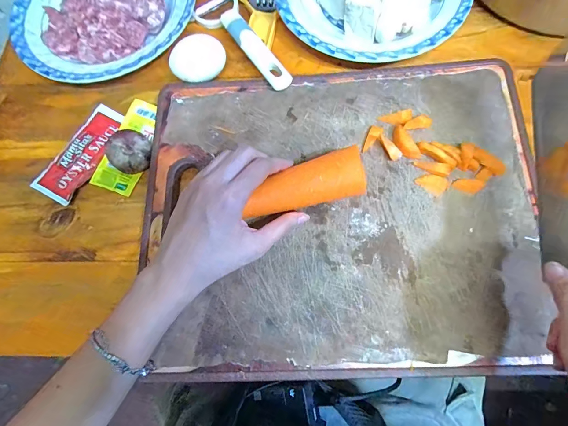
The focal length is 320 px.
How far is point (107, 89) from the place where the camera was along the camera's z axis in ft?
1.289

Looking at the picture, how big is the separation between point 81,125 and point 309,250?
0.296 m

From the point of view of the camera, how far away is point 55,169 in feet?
1.163

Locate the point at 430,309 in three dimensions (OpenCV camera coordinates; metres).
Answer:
(0.125, 0.082, 0.270)

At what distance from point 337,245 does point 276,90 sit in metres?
0.177

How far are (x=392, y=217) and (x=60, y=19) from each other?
1.414ft

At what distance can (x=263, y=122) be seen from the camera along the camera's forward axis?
34.2 cm

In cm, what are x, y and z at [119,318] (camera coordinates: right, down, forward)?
(-12.4, 8.0, 25.3)

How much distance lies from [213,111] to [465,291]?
300 mm

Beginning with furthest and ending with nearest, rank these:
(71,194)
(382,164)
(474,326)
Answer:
(71,194) → (382,164) → (474,326)

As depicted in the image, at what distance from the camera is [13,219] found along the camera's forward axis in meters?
0.347

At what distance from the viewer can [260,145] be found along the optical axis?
0.330 meters

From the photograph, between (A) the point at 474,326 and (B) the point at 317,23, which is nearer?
(A) the point at 474,326

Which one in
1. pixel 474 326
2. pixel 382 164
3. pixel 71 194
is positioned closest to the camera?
pixel 474 326

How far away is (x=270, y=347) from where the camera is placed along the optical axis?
10.88 inches

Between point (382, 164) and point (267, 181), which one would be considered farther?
point (382, 164)

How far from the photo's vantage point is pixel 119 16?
14.06 inches

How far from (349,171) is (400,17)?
20.5cm

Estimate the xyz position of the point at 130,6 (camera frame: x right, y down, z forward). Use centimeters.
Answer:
(-16.6, -22.5, 36.3)

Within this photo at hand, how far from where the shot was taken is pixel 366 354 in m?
0.266

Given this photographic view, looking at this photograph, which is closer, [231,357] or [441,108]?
[231,357]

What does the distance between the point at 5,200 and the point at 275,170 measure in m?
0.298

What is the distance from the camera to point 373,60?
335mm
